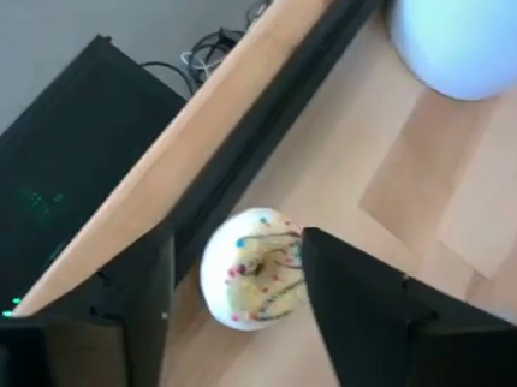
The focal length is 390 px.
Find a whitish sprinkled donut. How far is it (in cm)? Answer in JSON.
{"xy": [255, 281], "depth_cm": 14.5}
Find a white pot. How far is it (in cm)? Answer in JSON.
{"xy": [475, 27], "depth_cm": 18.3}
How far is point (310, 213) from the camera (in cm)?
18.5
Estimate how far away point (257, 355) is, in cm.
16.6
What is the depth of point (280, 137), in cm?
17.5
